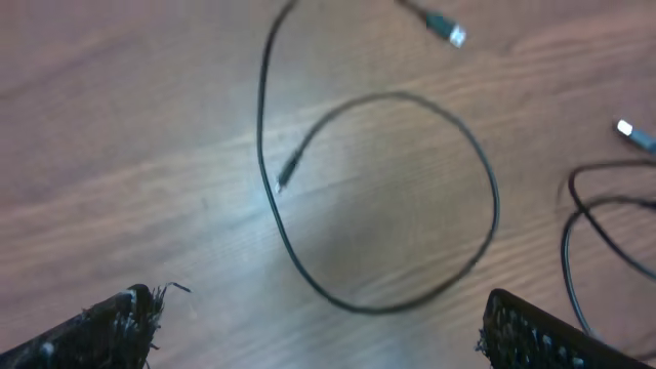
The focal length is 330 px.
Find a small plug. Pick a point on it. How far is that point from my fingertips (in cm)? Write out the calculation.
Where the fingertips would meet: at (324, 305), depth ≈ 9.5 cm
Small plug: at (292, 162), depth ≈ 30.4 cm
Ahead = object depth - fingertip depth = 30.4 - 9.5 = 20.9 cm
Right of the fingertips ≈ -2.9 cm
Down from the fingertips ≈ -5.4 cm
Distance = sqrt(ahead^2 + right^2 + down^2) = sqrt(20.9^2 + (-2.9)^2 + (-5.4)^2) = 21.8 cm
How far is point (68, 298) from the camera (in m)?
0.287
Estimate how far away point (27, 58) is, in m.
0.297
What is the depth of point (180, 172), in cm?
29.9
